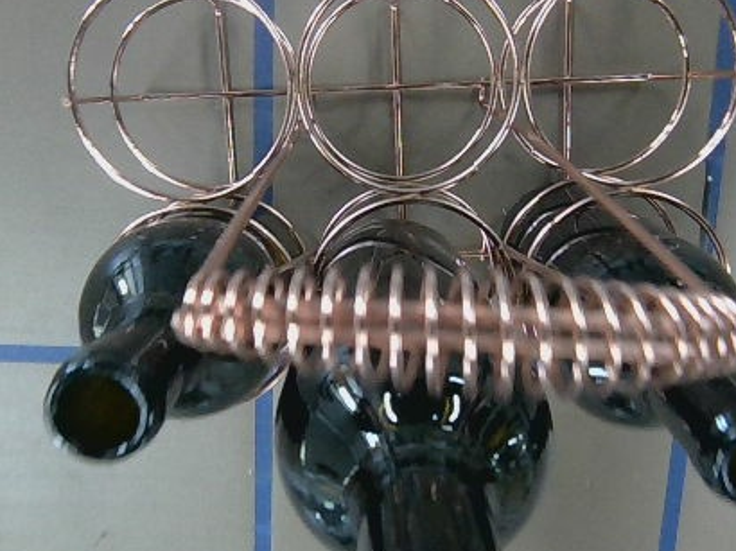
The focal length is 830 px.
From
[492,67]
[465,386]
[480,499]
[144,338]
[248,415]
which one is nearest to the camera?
[480,499]

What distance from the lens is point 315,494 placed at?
0.198 metres

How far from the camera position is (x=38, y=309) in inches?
17.90

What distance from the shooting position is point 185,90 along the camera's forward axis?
0.432 meters

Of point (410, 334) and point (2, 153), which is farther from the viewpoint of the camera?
point (2, 153)

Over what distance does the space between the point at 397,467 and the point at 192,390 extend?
132mm

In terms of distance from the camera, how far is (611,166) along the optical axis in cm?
43.9

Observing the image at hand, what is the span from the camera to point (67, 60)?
42.9cm

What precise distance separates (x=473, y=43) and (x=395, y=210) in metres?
0.096

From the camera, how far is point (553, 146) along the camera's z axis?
1.422 ft

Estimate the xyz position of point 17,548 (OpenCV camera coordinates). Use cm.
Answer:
(-20.4, 15.9, 48.2)

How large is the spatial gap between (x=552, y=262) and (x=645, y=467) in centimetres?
20.4

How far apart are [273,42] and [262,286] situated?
32.0 centimetres

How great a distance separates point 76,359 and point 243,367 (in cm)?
8.9

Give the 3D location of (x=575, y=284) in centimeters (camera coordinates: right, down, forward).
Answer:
(3.3, 0.1, 13.0)

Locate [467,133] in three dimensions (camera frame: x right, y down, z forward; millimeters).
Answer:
(52, -74, 435)

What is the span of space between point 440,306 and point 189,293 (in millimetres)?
40

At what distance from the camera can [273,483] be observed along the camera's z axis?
47.4 centimetres

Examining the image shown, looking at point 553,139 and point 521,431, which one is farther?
point 553,139

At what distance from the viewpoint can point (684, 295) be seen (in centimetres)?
13.4

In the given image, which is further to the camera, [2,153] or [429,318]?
[2,153]

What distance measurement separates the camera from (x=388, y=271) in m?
0.251

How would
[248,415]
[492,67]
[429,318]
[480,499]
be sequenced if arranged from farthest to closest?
[248,415] > [492,67] > [480,499] > [429,318]
